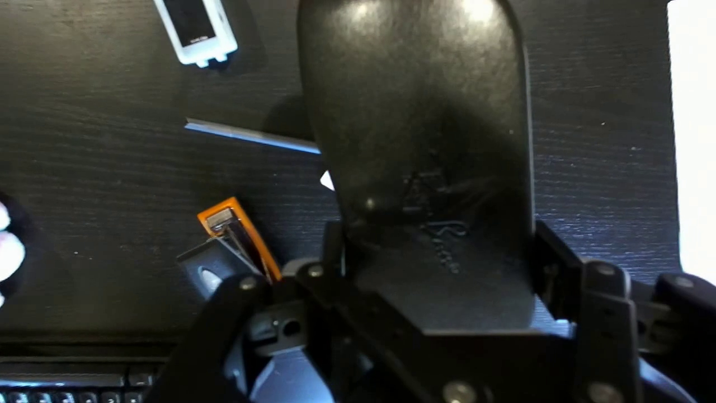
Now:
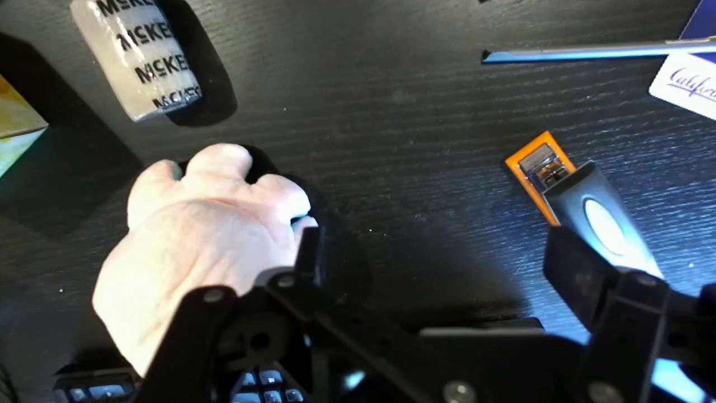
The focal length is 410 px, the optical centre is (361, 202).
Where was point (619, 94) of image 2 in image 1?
[298, 177]
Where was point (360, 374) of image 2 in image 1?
on the gripper
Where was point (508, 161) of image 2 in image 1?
[199, 215]
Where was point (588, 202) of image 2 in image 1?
[204, 271]
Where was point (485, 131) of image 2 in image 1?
[187, 185]
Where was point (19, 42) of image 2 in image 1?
out of view
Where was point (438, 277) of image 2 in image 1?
[142, 303]
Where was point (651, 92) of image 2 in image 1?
[321, 181]
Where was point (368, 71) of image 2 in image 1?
[77, 110]
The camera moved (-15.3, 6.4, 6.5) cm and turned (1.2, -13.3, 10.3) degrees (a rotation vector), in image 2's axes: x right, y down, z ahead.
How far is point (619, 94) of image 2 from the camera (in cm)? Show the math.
Same point in image 1: (298, 177)
Lens distortion: small
Without the rotation = (298, 177) rotated by (-1.2, 13.3, -10.3) degrees = (391, 189)
Shift in x = 391 - 619 = -228 px
Pixels from centre = 391 - 361 = 30 px
Depth = (focal length × move right - pixels from centre × move ahead) / shift = (410 × (-15.3) - 30 × 6.5) / (-228) = (-6273 - 195) / (-228) = -6468 / (-228) = 28.4 cm
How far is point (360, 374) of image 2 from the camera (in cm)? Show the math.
Same point in image 1: it moves with the camera, so can't triangulate
Depth ≈ 8.4 cm
